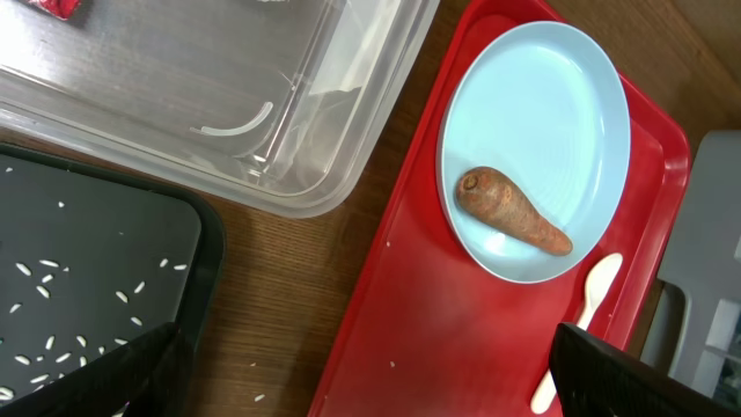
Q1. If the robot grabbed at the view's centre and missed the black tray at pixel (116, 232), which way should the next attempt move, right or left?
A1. Left

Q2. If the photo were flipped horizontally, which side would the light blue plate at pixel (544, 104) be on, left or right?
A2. Left

